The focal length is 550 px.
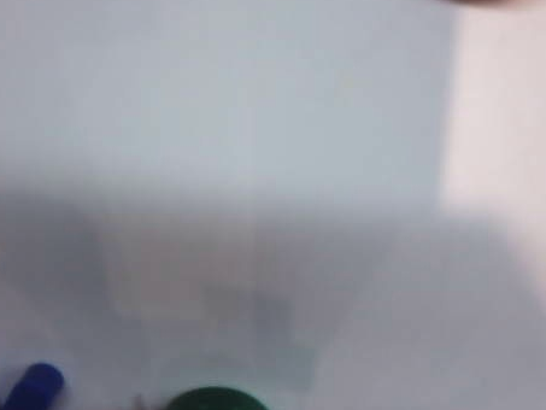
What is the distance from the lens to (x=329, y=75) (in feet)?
0.258

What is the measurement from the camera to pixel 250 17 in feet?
0.252

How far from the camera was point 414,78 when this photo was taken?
78mm

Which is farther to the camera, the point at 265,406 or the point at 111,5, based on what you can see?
the point at 265,406

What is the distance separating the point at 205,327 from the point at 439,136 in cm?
4.9

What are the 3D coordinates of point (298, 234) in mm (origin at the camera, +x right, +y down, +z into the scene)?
(4, 5, 87)

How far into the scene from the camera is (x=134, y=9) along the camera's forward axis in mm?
77

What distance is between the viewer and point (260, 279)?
0.090 m

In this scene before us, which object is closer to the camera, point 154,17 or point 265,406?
point 154,17

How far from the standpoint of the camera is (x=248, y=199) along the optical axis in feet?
0.280

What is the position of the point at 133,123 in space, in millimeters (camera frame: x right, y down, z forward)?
(-21, -12, 82)

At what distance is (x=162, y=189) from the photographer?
86mm

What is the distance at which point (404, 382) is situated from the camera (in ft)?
0.310

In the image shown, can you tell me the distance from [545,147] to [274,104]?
0.130ft

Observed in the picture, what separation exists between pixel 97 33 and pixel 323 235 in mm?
45

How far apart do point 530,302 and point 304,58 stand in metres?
0.052

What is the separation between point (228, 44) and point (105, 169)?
0.027 metres

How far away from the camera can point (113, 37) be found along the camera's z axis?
3.10 inches

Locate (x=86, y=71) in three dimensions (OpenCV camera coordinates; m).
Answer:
(-0.027, -0.019, 0.080)
